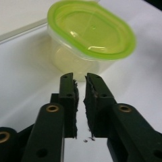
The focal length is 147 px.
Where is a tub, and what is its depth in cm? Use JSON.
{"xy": [91, 40], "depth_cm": 16.0}
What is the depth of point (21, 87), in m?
0.166
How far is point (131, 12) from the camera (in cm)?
37.2
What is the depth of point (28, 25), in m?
0.213
